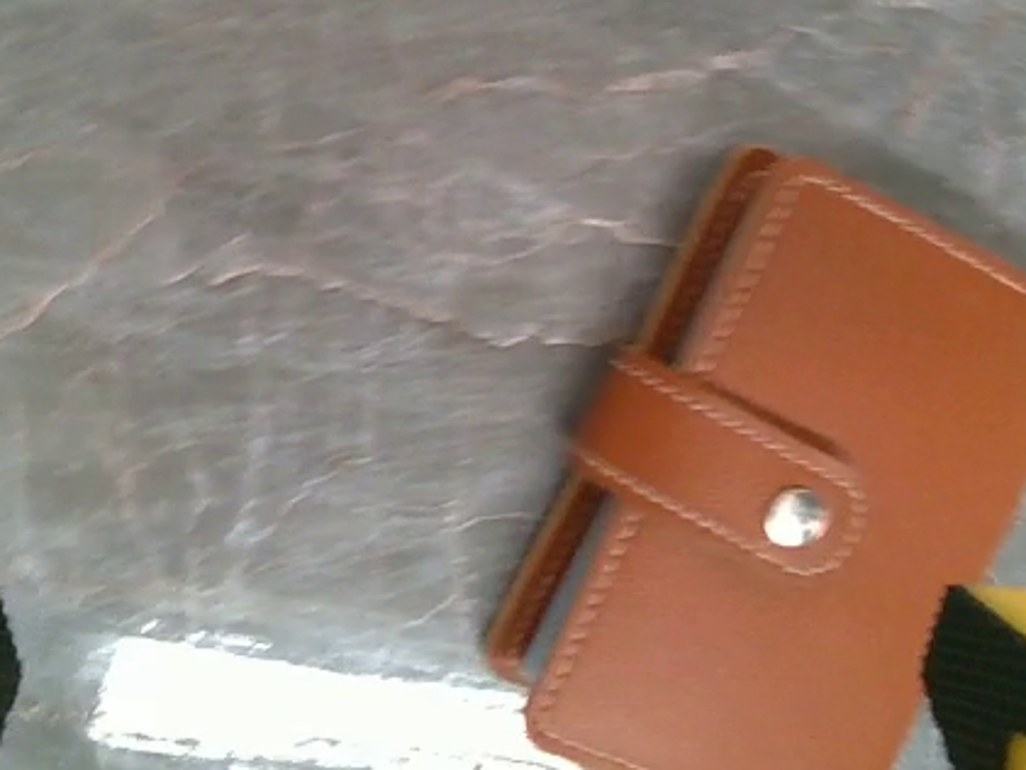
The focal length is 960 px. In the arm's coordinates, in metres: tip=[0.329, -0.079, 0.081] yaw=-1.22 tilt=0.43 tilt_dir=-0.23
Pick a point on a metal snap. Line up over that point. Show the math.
Metal snap: at (795, 522)
Spot straight below the gripper: (370, 443)
Gap right in the image ≈ 0.064 m
Gap up in the image ≈ -0.012 m
Image right, in the arm's axes = (cos(yaw), sin(yaw)) = (cos(-1.22), sin(-1.22)) = (0.344, -0.939)
Image up, in the arm's axes = (-sin(yaw), cos(yaw)) = (0.939, 0.344)
Move = gap right · image right + gap up · image up = 0.064 · (0.344, -0.939) + (-0.012) · (0.939, 0.344) = (0.011, -0.064) m
Target = tip + move = (0.329, -0.079) + (0.011, -0.064) = (0.340, -0.143) m
Distance to move = √(0.011² + (-0.064)²) = 0.065 m
Lined up before the move (within 0.02 m)? 0.065 ≥ 0.02, so no
